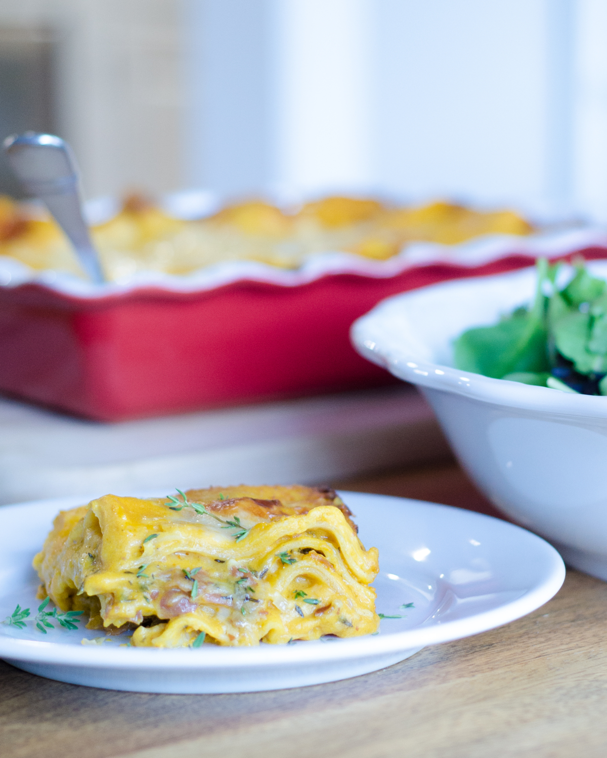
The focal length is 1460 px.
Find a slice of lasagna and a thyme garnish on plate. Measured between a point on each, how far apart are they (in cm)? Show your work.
Slice of lasagna: pixel (212, 568), depth ≈ 45.8 cm
Thyme garnish on plate: pixel (205, 512), depth ≈ 47.3 cm
Offset in the image plane ≈ 1.6 cm
Depth offset = 47.3 - 45.8 = 1.5 cm
Straight-line distance = sqrt(offset in the image plane^2 + depth offset^2) = sqrt(1.6^2 + 1.5^2) = 2.2 cm
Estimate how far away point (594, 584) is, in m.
0.547
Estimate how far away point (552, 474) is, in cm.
51.6
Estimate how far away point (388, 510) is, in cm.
55.6
